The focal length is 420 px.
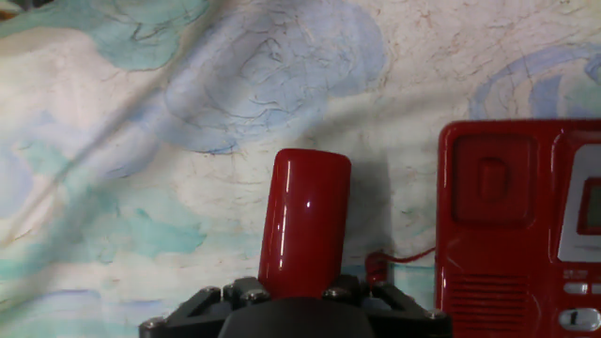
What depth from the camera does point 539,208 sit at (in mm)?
236

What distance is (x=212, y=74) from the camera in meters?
0.28

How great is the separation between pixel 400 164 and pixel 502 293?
0.10 meters

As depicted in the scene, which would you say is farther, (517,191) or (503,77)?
(503,77)

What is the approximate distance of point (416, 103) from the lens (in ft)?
0.94

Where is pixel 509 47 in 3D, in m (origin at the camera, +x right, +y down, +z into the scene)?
(0.136, -0.078, 0.282)

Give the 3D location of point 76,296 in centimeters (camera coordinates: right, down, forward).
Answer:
(-16.3, 9.4, 30.6)

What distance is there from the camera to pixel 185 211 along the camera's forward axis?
0.30m

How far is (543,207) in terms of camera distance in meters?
0.23

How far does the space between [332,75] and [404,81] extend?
48 millimetres

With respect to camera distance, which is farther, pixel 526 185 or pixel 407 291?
pixel 407 291

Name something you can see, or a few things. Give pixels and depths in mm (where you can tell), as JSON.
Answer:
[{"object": "phone cradle", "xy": [493, 203], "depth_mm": 242}, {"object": "handset", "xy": [304, 221]}]

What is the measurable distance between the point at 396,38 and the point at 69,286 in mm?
289

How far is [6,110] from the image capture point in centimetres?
30.4

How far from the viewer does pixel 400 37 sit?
0.29m

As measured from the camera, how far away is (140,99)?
0.948 feet

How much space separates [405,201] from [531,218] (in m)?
0.08
